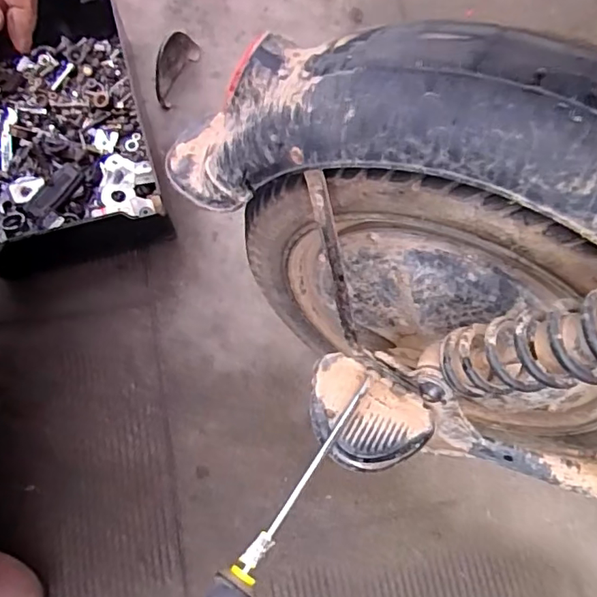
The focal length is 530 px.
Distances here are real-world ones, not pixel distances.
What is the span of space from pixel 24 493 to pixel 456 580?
0.460m

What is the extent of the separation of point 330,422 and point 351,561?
26.2cm

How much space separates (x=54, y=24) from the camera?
0.674 metres

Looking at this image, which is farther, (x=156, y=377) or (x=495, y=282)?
(x=156, y=377)

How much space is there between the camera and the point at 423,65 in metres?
0.253

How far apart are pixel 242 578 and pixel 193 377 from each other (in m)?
0.321

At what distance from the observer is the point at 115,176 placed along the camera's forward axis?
2.100ft

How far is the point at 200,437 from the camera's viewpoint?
1.881ft

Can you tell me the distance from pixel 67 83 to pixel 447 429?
0.626 metres

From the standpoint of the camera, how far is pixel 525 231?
0.905ft

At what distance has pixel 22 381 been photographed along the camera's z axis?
1.925 feet

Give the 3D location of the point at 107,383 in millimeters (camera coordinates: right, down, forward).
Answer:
(-214, 95, 586)

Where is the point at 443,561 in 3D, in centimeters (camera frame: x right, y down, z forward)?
(15.0, 27.3, 53.8)

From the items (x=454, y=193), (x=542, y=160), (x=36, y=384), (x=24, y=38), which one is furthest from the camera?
(x=36, y=384)

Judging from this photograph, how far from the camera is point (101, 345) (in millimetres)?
599

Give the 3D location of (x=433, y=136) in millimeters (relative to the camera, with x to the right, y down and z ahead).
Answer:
(63, -75, 252)

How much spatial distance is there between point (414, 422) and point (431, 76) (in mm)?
223

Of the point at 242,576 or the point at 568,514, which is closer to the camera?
the point at 242,576

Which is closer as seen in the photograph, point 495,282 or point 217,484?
point 495,282

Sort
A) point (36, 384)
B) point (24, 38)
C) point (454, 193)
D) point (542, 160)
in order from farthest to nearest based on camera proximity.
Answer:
point (36, 384) → point (24, 38) → point (454, 193) → point (542, 160)

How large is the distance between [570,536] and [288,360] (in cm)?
34.9

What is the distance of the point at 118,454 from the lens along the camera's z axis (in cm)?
56.5

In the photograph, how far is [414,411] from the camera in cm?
37.0
